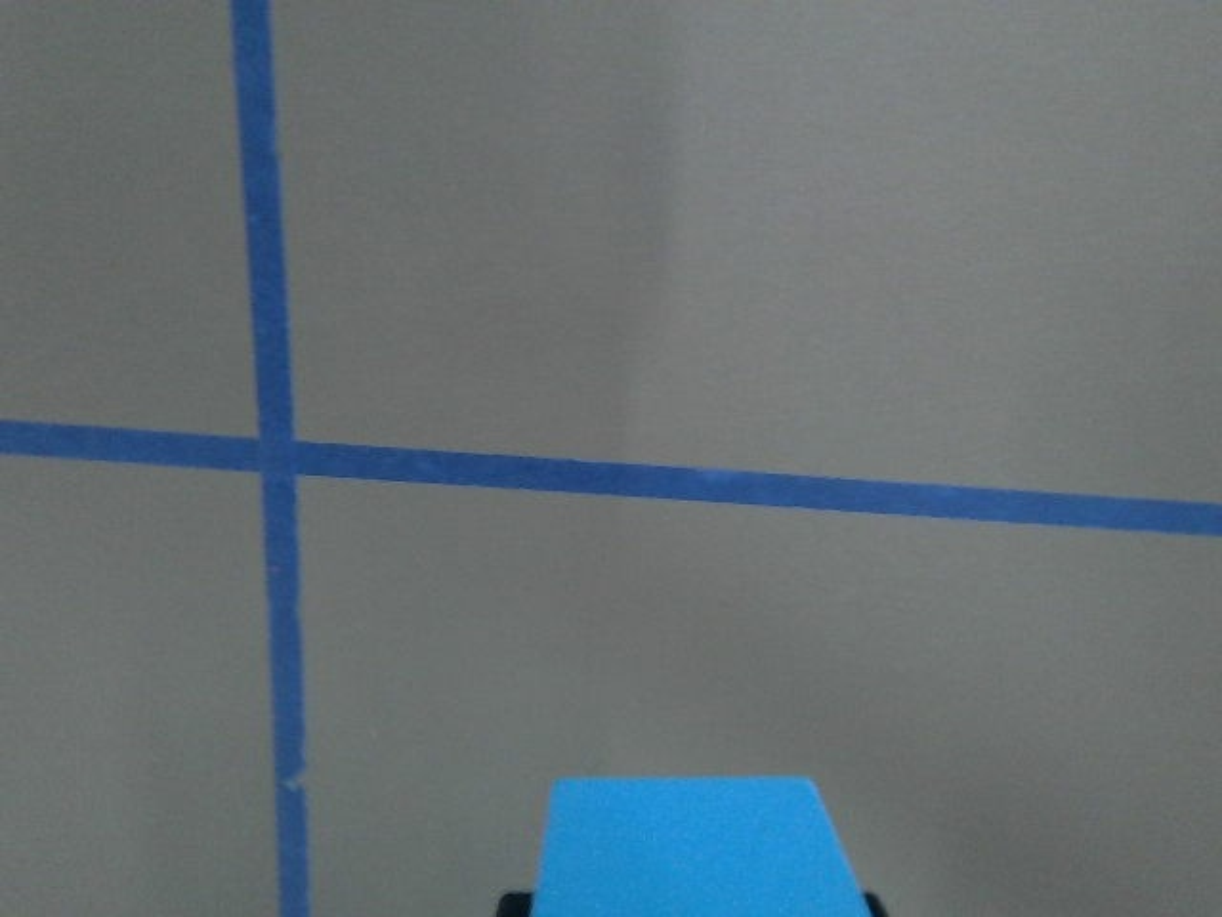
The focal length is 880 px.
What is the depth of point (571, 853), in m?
0.139
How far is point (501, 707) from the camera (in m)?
0.269
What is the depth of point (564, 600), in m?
0.261
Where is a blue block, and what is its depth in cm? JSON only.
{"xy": [707, 845], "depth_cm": 14.0}
